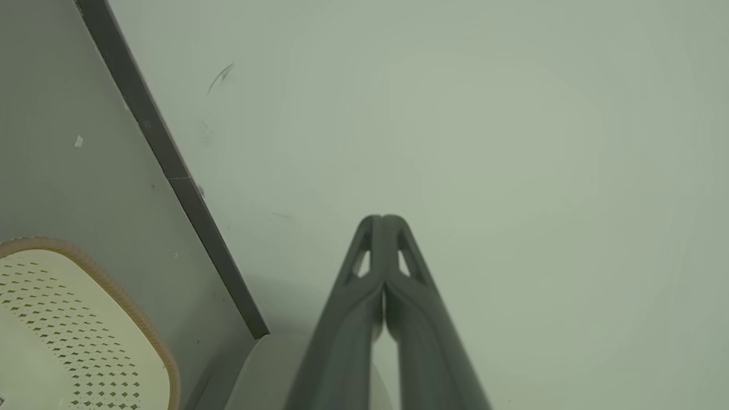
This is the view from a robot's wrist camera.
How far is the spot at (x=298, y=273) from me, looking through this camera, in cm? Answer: Roughly 73.6 cm
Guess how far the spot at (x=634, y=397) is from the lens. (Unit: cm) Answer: Roughly 78.4 cm
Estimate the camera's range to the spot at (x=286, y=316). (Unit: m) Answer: Roughly 0.824 m
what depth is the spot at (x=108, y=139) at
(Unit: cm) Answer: Roughly 53.1 cm
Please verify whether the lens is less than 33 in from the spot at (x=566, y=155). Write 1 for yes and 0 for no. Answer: 1
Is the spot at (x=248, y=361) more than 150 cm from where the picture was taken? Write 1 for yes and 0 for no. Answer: 0
